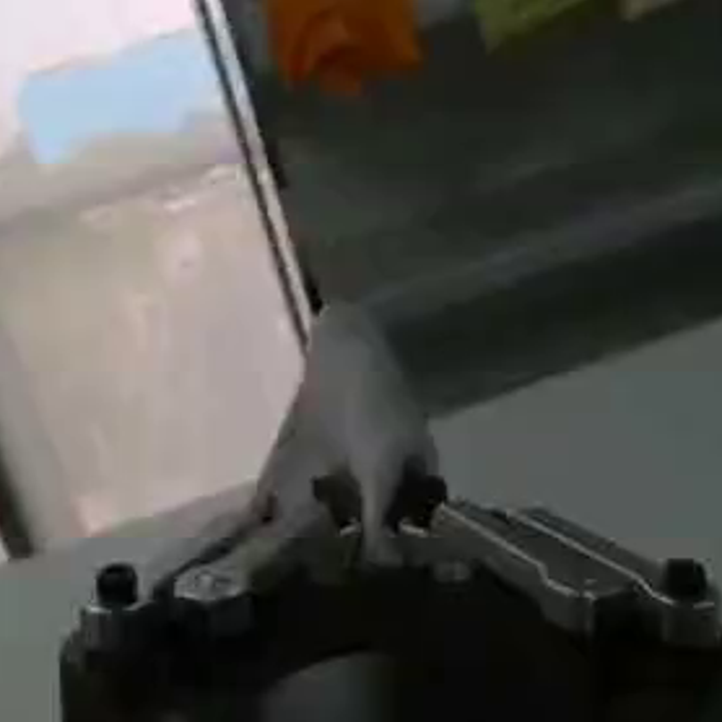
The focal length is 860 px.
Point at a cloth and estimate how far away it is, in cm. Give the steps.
Position in the image: (338, 16)
Endpoints: (270, 48), (413, 10)
Apparent size = √((413 - 270)² + (48 - 10)²) = 148 px
Actual size ≈ 18.9 cm
Depth = focal length × actual size / apparent size = 860 × 18.9 / 148 = 109.8 cm
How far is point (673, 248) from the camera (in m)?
1.590
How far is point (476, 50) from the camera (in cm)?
149.7
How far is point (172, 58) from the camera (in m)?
1.639
